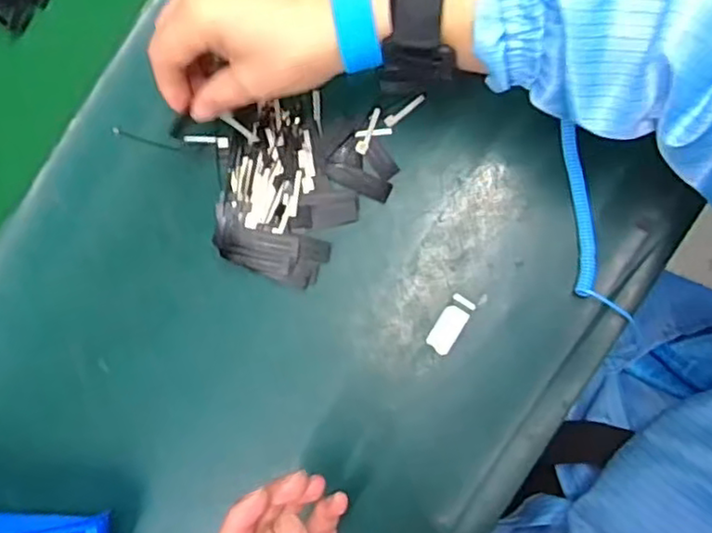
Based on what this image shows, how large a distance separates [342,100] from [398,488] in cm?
24.3

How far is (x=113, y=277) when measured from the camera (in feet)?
1.42

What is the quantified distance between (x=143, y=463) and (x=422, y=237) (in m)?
0.23

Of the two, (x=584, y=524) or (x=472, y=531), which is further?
(x=472, y=531)

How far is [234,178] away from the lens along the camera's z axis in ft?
1.39

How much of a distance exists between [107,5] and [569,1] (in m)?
0.33

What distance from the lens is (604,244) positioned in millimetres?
386

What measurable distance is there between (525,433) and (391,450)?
3.24 inches

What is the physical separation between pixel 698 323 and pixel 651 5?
0.866 ft

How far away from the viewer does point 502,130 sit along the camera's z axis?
0.41 meters

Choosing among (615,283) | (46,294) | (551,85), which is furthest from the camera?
(46,294)

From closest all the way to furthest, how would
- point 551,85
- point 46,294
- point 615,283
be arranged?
1. point 551,85
2. point 615,283
3. point 46,294

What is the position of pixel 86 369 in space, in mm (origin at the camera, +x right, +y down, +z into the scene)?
(-172, 66, 436)

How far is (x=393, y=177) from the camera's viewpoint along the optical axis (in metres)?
0.41

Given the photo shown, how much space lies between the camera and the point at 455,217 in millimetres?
406

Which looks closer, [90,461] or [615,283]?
[615,283]

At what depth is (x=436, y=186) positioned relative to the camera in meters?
0.41

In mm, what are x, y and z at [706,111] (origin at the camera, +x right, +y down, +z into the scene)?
(149, -66, 273)

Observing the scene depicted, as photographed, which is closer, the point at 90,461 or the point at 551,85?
the point at 551,85

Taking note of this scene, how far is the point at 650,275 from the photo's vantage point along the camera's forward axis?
38.7cm

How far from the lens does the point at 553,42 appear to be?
28.9 cm

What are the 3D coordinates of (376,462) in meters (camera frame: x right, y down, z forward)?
(0.013, 0.121, 0.405)

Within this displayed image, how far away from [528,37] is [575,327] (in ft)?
0.58
